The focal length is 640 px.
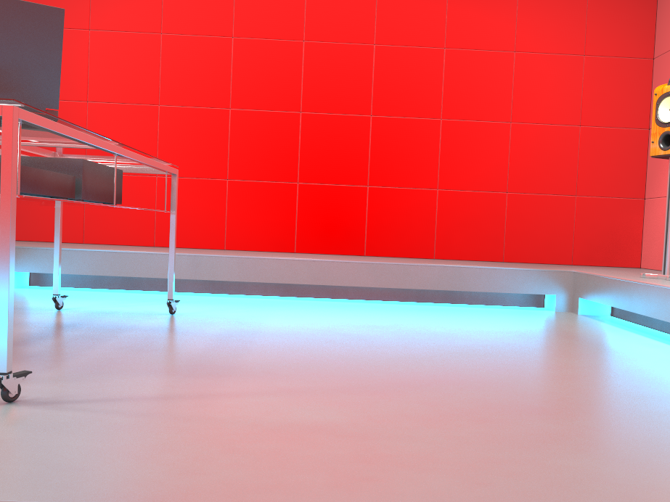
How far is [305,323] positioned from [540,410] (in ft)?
4.83

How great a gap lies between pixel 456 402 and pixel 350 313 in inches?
66.8

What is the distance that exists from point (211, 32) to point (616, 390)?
372cm

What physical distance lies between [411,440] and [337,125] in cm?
349

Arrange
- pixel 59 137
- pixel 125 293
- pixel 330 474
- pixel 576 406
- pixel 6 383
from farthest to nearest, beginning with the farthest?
pixel 125 293
pixel 59 137
pixel 576 406
pixel 6 383
pixel 330 474

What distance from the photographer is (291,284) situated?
4.01 meters

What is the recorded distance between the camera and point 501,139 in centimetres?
459

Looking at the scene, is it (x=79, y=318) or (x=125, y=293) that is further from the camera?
(x=125, y=293)

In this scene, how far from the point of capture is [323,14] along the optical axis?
4.55 metres

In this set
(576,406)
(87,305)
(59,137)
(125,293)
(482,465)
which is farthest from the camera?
(125,293)

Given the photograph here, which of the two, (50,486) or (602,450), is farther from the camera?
(602,450)

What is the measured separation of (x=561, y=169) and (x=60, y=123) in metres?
3.70

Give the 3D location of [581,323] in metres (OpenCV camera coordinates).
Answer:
(1.28, 0.38, 3.32)

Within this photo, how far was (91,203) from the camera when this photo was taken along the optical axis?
1.95 m

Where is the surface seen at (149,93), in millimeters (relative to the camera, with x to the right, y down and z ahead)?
(-1301, -1110, 4557)

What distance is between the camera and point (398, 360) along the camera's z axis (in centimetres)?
217

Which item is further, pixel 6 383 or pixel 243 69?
pixel 243 69

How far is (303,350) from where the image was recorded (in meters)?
2.27

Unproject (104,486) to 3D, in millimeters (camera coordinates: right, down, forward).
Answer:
(-373, 381, 1045)

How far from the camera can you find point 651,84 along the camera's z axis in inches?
180

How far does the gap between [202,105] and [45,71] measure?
2909 mm

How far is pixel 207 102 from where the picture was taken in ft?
15.0

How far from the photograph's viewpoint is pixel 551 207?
4.60 metres
